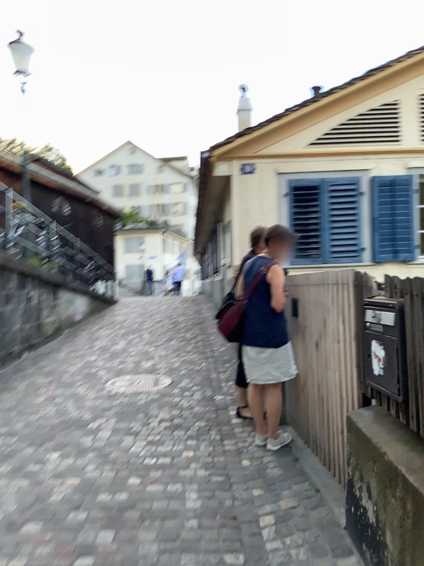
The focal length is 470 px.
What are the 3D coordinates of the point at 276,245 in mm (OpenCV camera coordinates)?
(471, -227, 3412)

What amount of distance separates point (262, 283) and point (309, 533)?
5.33 feet

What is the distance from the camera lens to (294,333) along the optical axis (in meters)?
3.40

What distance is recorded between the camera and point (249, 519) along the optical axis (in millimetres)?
2461

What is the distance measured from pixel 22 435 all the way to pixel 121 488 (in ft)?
3.94

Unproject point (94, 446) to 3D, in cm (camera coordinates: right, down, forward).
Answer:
(-83, 122, 338)

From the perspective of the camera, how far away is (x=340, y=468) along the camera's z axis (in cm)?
245

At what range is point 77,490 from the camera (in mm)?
2746

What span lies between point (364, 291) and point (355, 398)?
541mm

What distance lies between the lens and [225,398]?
14.8 ft

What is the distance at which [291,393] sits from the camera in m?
3.65

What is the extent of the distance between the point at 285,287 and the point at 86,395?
2350mm

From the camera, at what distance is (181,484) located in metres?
2.84

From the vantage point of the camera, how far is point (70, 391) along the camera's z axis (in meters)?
4.66

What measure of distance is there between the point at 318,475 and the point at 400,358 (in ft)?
4.16

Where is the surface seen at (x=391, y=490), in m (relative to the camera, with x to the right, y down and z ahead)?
(0.65, 0.77, 1.70)

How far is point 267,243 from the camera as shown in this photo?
3441 mm

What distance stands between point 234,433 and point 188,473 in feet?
2.35
